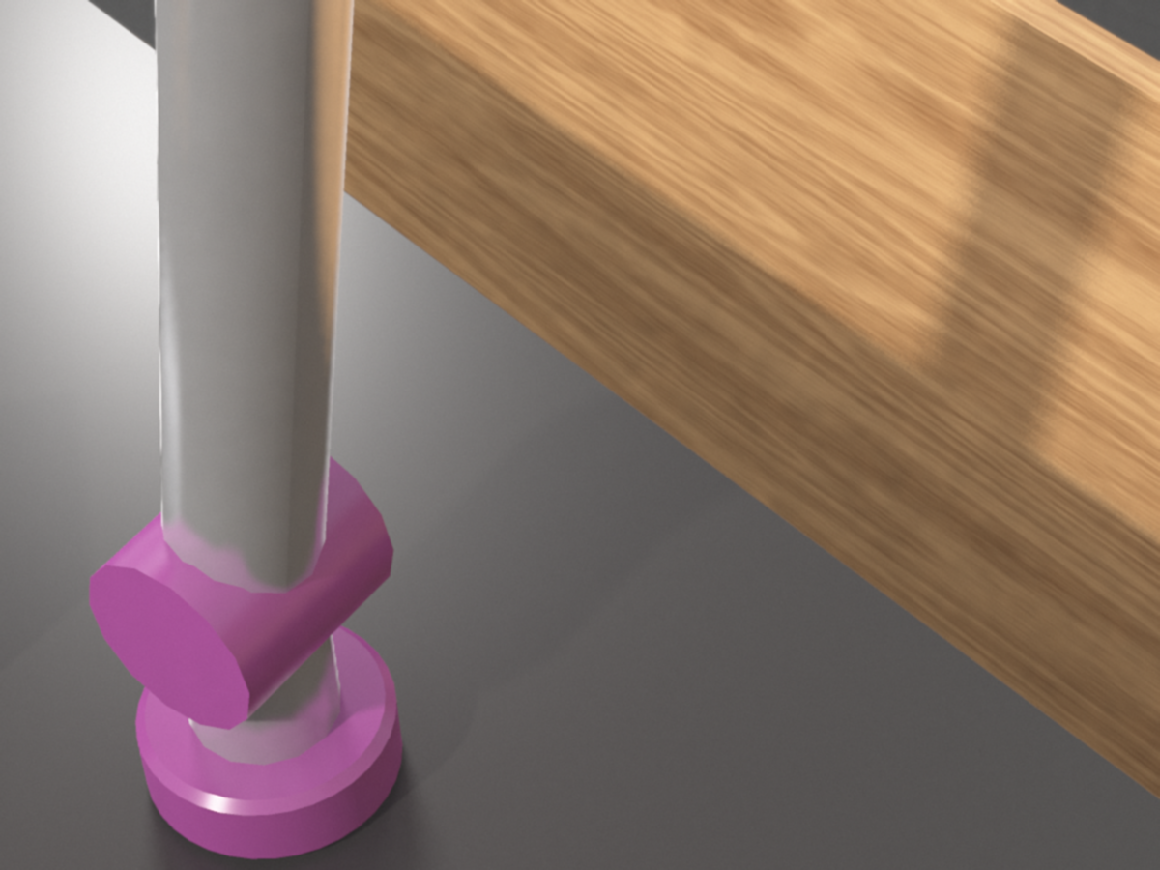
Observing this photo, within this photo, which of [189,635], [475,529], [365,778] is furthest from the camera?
[475,529]

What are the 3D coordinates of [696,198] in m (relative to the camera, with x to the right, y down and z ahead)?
(0.061, -0.124, 1.676)

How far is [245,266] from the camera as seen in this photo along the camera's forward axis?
3.283 feet

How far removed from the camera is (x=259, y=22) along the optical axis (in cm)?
91.8

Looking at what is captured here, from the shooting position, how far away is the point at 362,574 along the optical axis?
1.173m

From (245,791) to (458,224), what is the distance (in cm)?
74.3

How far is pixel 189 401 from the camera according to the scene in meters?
1.062

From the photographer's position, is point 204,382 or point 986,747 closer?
point 204,382

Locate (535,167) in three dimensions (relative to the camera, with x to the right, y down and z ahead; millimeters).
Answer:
(-25, -150, 1790)

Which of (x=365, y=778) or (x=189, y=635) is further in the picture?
(x=365, y=778)

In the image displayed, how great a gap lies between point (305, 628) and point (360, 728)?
0.080 meters

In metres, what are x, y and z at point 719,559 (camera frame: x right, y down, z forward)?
(0.058, 0.051, 1.321)

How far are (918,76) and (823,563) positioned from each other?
27.3 centimetres

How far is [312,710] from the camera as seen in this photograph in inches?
47.38

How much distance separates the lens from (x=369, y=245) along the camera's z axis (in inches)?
57.72

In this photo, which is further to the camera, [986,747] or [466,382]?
[466,382]

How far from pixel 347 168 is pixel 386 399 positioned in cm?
59.7

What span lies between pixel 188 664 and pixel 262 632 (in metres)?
0.035

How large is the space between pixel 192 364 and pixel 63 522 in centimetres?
32.5

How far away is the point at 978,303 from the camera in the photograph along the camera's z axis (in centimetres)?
152.8

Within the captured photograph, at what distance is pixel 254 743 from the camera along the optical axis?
120.2 centimetres

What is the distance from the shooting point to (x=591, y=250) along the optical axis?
5.874ft

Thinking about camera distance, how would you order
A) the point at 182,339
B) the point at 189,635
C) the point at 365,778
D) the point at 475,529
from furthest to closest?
the point at 475,529 > the point at 365,778 > the point at 189,635 > the point at 182,339
